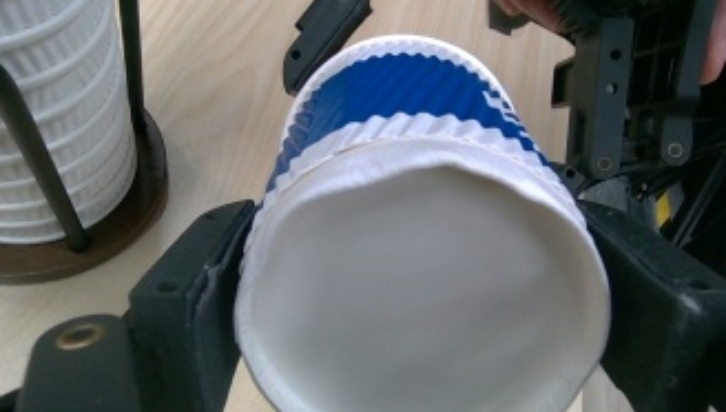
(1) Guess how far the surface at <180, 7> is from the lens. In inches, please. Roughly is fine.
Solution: About 12 in
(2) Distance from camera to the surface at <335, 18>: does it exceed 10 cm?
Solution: Yes
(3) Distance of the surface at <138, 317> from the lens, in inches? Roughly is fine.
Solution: About 3 in
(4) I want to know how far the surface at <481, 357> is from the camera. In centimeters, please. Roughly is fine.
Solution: About 8 cm
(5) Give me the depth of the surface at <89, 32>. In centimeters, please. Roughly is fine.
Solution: About 14 cm
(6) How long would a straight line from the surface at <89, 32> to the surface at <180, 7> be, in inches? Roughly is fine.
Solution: About 7 in
